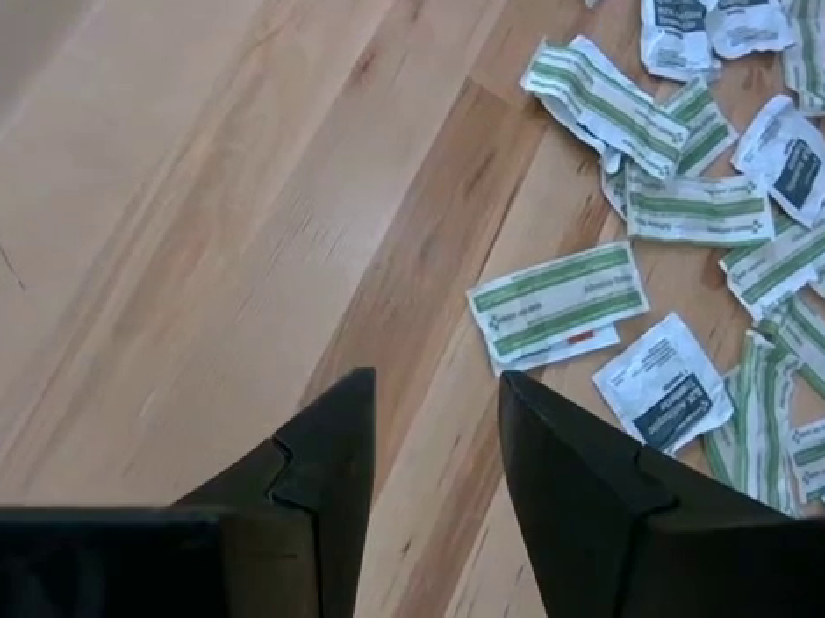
Question: Does the green-and-white strip seen at (569, 295) measure less than 1 centimeter from side to side? (Y/N)
Answer: N.

Question: Please give distance of the white antiseptic packet seen at (659, 383) from the green-and-white strip seen at (569, 295).
Answer: 5.8 centimeters.

Question: the depth at the white antiseptic packet seen at (659, 383)?
Answer: 25.4 centimeters.

Question: Please tell me the depth of the green-and-white strip seen at (569, 295) as seen from the camera.
Answer: 24.8 centimeters.

